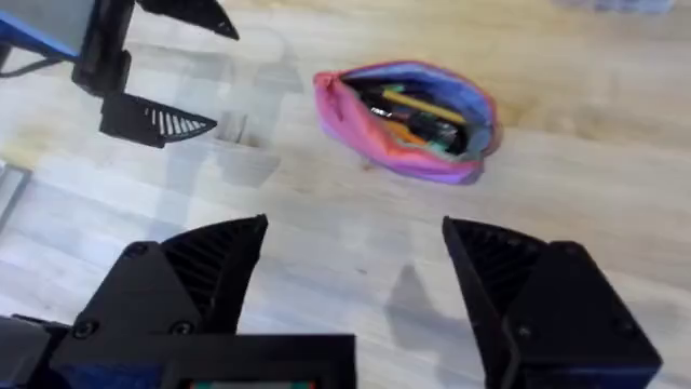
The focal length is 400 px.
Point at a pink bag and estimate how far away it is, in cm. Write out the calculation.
Pixel: (351, 123)
Opposite edges: (387, 167), (422, 63)
Apparent span = sqrt((422 - 387)^2 + (167 - 63)^2) = 110 px
Actual span: about 11.5 cm
Depth = focal length * actual span / apparent span = 400 * 11.5 / 110 = 41.8 cm
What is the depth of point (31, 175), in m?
0.67
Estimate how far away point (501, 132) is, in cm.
46.7
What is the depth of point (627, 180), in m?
0.42
